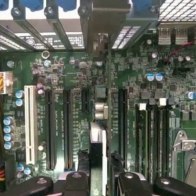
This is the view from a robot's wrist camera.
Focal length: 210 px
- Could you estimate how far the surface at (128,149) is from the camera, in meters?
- 0.238 meters
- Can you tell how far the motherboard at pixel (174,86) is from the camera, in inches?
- 9.3 inches
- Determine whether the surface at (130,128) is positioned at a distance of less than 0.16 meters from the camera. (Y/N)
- N
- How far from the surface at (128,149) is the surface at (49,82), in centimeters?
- 11.7 centimeters
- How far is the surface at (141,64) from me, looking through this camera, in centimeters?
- 23.5 centimeters
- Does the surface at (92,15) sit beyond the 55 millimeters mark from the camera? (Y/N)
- Y
